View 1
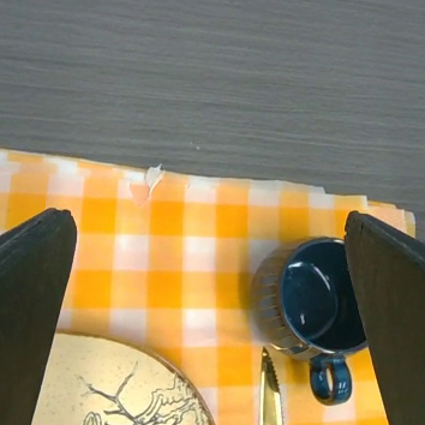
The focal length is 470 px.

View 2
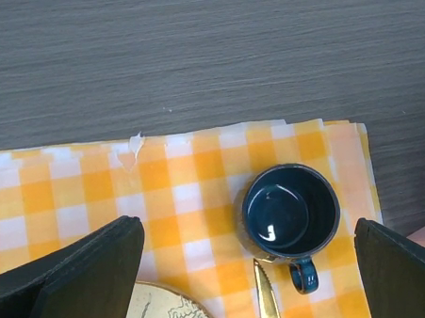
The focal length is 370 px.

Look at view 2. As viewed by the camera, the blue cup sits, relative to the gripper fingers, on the right.
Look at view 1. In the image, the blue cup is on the right.
